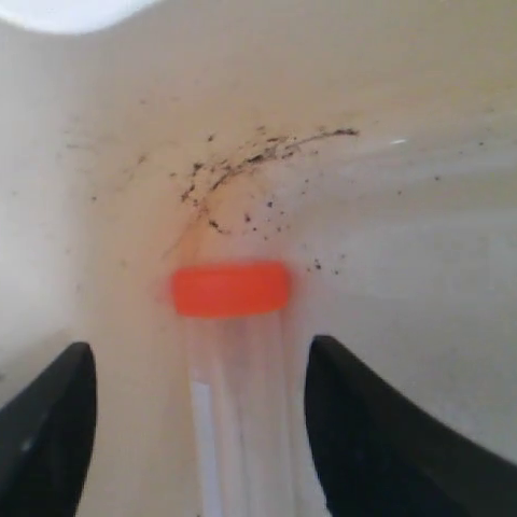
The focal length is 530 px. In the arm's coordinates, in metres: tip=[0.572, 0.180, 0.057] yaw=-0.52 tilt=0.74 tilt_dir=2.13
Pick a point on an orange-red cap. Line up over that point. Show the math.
Orange-red cap: at (233, 291)
Spot straight below the gripper: (296, 339)
Error right in the picture ≈ -0.013 m
Error up in the picture ≈ 0.015 m
Picture right, in the arm's axes = (cos(yaw), sin(yaw)) = (cos(-0.52), sin(-0.52)) = (0.868, -0.497)
Picture up, in the arm's axes = (-sin(yaw), cos(yaw)) = (0.497, 0.868)
Move = error right * picture right + error up * picture up = -0.013 * (0.868, -0.497) + 0.015 * (0.497, 0.868) = (-0.004, 0.019) m
Goal = tip + move = (0.572, 0.180) + (-0.004, 0.019) = (0.568, 0.199) m
Distance to move = sqrt((-0.004)^2 + 0.019^2) = 0.019 m
Lined up to begin with (within 0.02 m)? 0.019 < 0.02, so yes
